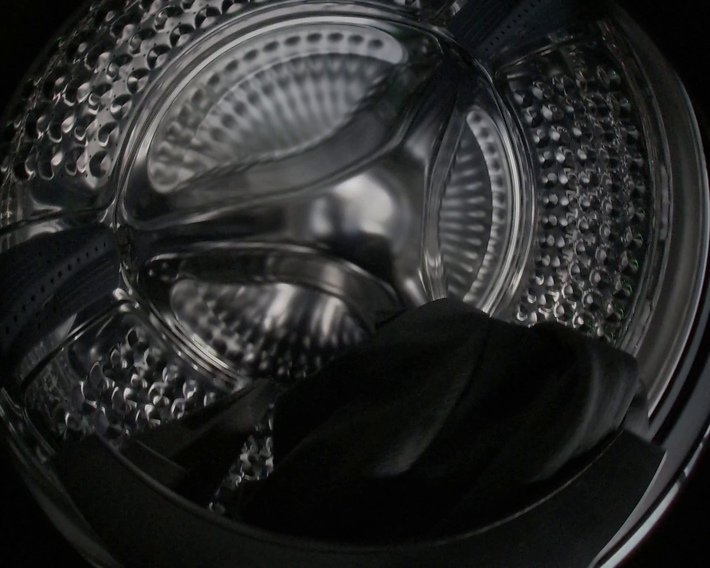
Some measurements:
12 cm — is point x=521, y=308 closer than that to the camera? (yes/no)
No.
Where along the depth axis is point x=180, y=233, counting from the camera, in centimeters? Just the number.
14
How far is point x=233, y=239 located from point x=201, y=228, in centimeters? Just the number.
3
